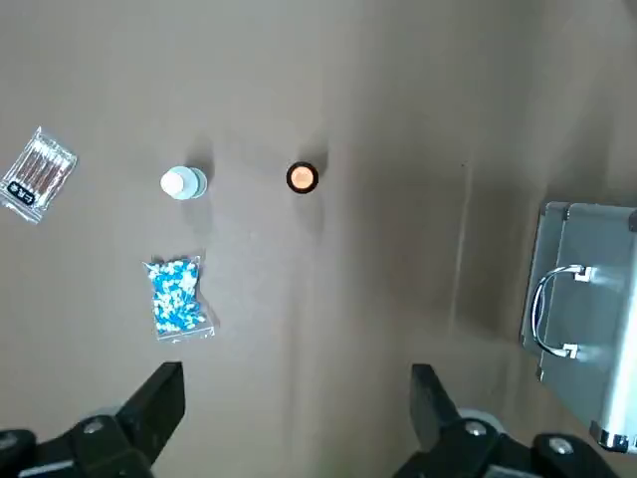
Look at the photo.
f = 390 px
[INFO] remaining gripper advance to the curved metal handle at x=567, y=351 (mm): 296
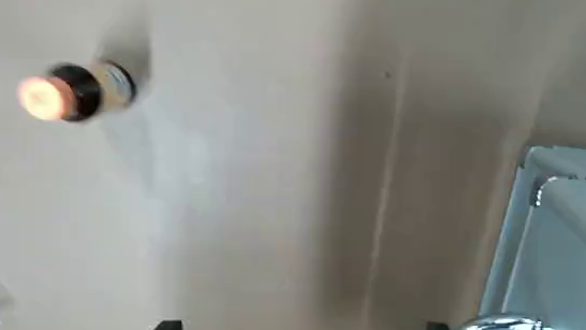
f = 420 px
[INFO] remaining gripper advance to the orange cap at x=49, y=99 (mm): 143
